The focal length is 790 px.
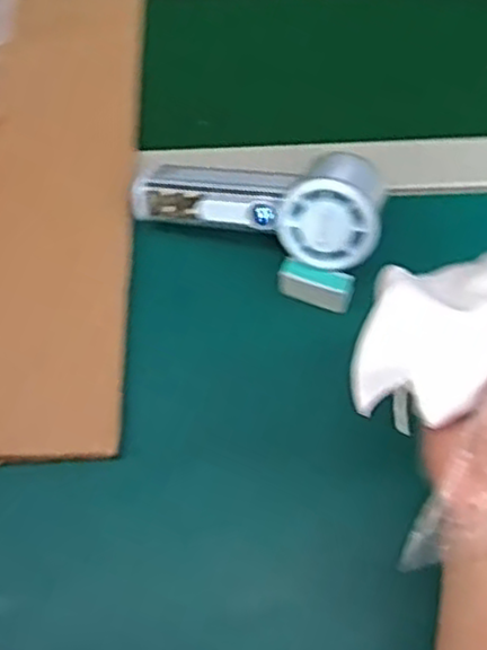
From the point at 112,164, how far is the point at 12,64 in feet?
0.36

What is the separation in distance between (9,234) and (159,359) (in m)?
0.14

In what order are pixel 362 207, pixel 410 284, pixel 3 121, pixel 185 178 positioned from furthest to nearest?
1. pixel 3 121
2. pixel 185 178
3. pixel 362 207
4. pixel 410 284

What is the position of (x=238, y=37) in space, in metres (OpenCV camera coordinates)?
(-0.004, -0.231, 0.625)

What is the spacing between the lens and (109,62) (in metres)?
0.58

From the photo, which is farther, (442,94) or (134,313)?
(442,94)

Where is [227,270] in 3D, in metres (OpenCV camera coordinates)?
(-0.010, -0.036, 0.509)

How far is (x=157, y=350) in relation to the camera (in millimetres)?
489

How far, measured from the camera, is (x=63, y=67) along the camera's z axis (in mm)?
574

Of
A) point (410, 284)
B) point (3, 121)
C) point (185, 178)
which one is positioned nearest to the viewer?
point (410, 284)

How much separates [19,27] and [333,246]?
30.1 centimetres

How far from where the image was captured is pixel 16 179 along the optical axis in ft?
1.77

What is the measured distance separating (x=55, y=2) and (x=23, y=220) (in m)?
0.19

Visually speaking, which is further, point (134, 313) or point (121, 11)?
point (121, 11)

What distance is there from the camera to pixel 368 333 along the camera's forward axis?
358mm

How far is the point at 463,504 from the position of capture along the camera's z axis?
351mm

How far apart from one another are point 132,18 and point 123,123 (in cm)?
10.4

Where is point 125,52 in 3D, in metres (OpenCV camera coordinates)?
(-0.089, -0.205, 0.588)

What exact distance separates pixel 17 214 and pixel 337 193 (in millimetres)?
220

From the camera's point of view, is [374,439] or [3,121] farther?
[3,121]

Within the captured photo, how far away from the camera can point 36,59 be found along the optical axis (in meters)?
0.57

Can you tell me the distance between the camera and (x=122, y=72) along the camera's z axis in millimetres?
580

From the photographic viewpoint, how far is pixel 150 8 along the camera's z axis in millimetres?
622
